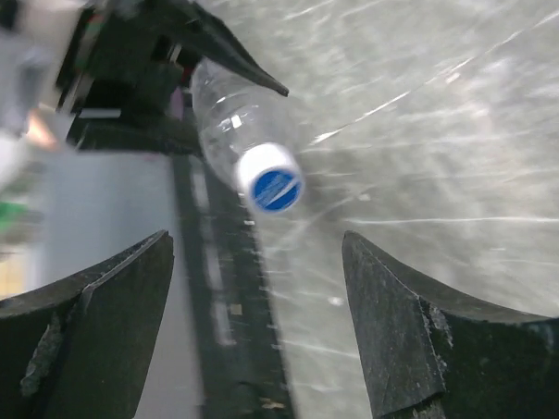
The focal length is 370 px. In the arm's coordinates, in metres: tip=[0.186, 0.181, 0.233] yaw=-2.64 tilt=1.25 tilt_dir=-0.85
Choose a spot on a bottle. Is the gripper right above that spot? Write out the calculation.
Bottle: at (245, 127)
Going straight down, the gripper lands at: (402, 279)
Error right in the image ~ -0.026 m
Error up in the image ~ 0.070 m
Image right, in the arm's axes = (cos(yaw), sin(yaw)) = (cos(-2.64), sin(-2.64)) = (-0.877, -0.481)
Image up, in the arm's axes = (-sin(yaw), cos(yaw)) = (0.481, -0.877)
Move = error right * image right + error up * image up = -0.026 * (-0.877, -0.481) + 0.070 * (0.481, -0.877) = (0.056, -0.049) m
Goal = tip + move = (0.186, 0.181) + (0.056, -0.049) = (0.242, 0.132) m
Distance to move = sqrt(0.056**2 + (-0.049)**2) = 0.074 m
Lined up (within 0.02 m)? 0.074 >= 0.02, so no
